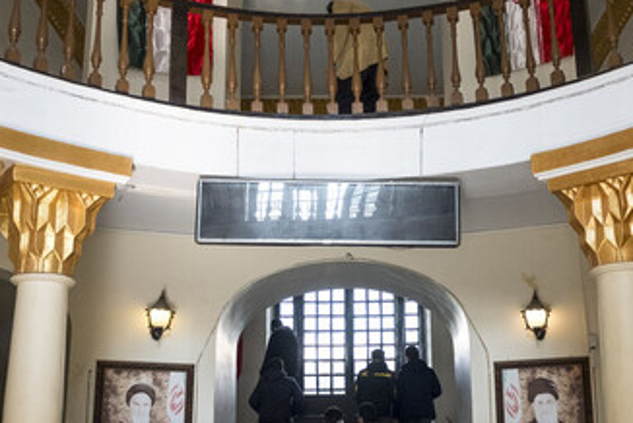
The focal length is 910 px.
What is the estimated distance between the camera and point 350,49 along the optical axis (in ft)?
32.7

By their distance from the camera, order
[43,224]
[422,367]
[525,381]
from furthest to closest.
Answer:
[422,367], [525,381], [43,224]

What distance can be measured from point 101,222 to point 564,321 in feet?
15.4

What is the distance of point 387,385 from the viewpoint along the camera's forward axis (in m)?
11.3

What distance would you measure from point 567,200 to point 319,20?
2701 millimetres

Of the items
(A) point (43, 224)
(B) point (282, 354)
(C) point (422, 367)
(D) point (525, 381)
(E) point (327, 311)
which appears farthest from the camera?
(E) point (327, 311)

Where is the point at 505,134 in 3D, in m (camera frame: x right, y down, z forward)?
(1.53, -0.62, 7.31)

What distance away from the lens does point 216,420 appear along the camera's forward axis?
9080 millimetres

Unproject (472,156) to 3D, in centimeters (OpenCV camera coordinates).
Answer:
(128, -45, 738)

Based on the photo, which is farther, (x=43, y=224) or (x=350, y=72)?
(x=350, y=72)

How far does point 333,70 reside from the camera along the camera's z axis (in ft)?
26.0

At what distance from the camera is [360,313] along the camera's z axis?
18.0 m

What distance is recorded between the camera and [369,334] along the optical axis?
1787cm

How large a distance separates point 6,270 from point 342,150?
11.3 ft

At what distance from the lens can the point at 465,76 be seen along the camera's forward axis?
9.71 metres

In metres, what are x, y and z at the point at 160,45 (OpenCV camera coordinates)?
(-1.61, -1.71, 9.61)

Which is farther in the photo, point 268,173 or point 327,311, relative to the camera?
point 327,311

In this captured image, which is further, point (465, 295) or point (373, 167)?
point (465, 295)

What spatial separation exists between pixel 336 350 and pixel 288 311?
1.23m

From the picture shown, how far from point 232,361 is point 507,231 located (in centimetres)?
336

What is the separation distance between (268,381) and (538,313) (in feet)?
11.4

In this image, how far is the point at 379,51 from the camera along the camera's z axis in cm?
797

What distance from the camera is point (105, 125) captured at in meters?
7.30
